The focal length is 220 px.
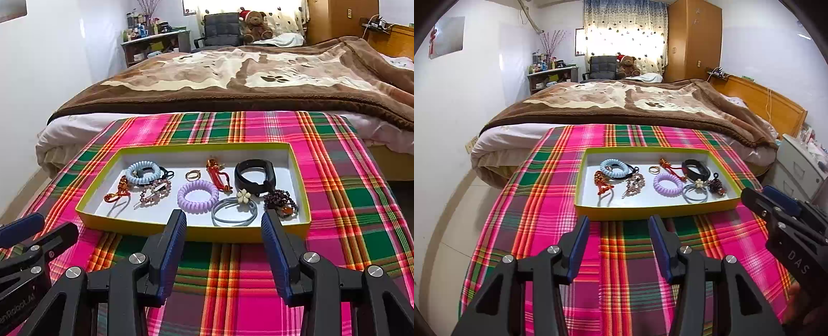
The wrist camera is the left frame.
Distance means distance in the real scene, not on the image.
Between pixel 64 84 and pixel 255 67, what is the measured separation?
4.913 ft

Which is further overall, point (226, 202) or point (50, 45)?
point (50, 45)

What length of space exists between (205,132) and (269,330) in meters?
0.361

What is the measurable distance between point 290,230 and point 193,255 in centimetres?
10.3

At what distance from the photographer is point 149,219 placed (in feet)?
0.872

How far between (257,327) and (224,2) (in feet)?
9.447

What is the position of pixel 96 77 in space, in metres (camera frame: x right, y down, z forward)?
(-1.102, -0.875, 1.848)

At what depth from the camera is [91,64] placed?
5.726 ft

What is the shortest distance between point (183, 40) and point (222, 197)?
252.2 centimetres

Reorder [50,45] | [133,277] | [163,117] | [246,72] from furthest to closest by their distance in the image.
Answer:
[50,45], [246,72], [163,117], [133,277]

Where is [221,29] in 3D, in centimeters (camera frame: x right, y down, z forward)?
(14.6, -159.0, 218.2)

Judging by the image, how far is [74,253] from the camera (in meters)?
0.230

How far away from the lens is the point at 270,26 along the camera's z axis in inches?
84.54

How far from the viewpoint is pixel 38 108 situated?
3.973ft

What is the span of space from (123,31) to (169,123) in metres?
2.428

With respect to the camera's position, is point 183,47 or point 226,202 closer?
point 226,202

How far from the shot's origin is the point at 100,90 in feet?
2.762

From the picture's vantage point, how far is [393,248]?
0.564ft

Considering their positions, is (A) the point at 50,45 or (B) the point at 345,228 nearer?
(B) the point at 345,228

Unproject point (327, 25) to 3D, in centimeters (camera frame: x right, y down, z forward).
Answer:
(107.0, -128.5, 145.6)

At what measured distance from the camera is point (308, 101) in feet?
1.788

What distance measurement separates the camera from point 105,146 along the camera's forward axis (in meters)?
0.444

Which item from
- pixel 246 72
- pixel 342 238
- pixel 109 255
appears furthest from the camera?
pixel 246 72
